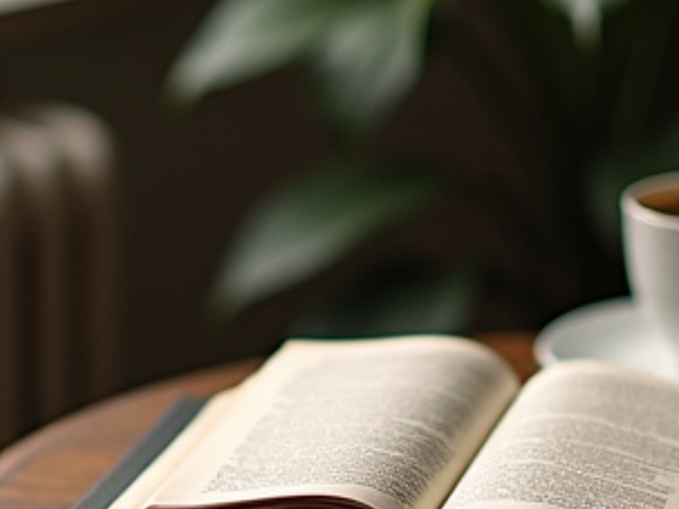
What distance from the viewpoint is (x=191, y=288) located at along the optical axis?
203cm

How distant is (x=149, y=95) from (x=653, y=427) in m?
1.10

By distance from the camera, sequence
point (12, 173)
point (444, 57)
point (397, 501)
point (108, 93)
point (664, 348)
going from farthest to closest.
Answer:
point (444, 57), point (108, 93), point (12, 173), point (664, 348), point (397, 501)

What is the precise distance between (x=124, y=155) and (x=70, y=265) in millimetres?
266

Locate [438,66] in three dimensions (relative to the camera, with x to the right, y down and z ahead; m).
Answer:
(0.12, -0.22, 2.29)

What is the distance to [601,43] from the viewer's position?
67.2 inches

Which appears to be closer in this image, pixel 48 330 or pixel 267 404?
pixel 267 404

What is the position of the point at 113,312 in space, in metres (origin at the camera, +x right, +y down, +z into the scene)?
(-0.20, 0.05, 1.72)

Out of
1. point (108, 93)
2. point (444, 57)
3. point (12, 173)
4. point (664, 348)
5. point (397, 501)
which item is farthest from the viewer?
point (444, 57)

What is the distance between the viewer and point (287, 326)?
2.22m

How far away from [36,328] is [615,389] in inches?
32.0

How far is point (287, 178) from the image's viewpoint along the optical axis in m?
2.13

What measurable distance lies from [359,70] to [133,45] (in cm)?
37

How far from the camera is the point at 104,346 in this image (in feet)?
5.58

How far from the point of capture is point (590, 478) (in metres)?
0.84

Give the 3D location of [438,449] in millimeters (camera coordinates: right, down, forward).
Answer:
(46, 91, 887)

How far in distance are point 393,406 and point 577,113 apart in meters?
0.90

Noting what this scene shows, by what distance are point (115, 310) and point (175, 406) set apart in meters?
0.69

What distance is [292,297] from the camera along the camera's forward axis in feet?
7.25

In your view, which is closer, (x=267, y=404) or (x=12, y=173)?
(x=267, y=404)

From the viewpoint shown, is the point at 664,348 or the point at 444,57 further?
the point at 444,57

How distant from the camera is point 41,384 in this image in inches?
65.1

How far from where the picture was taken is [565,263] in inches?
81.7
